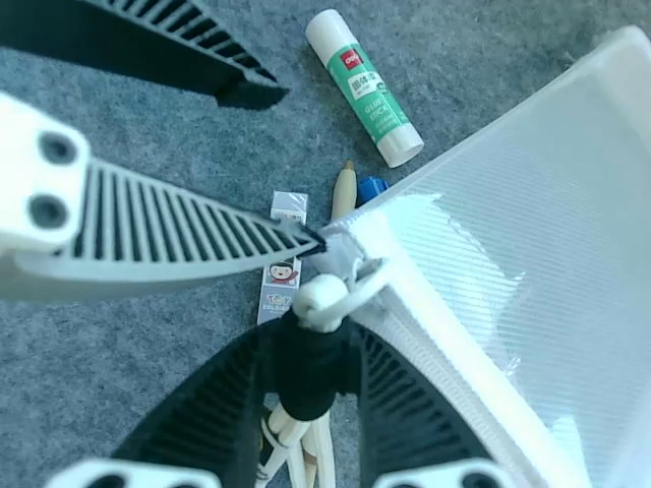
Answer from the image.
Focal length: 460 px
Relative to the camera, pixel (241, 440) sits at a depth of 8.5 centimeters.
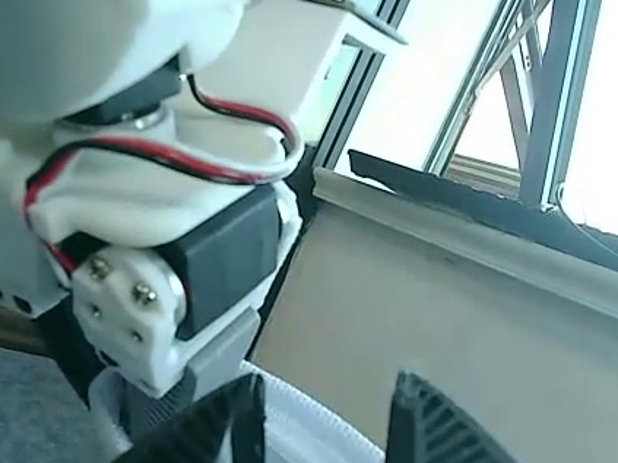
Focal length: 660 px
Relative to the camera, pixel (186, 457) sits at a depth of 10.0 centimeters.
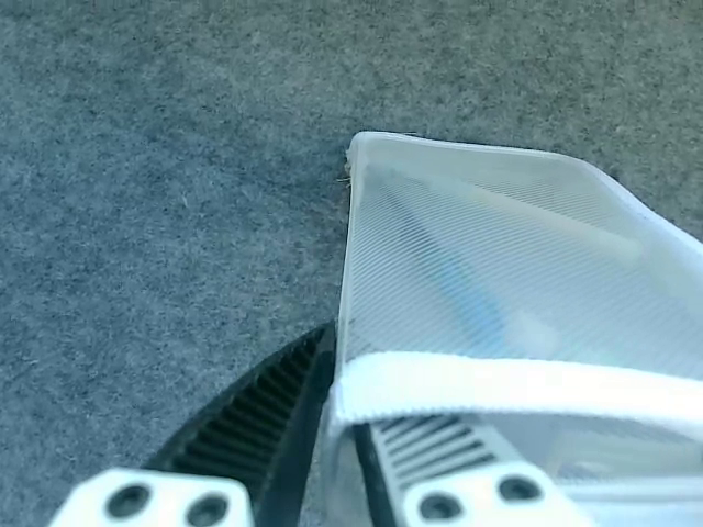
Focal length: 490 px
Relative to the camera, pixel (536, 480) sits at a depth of 7.5 centimeters.
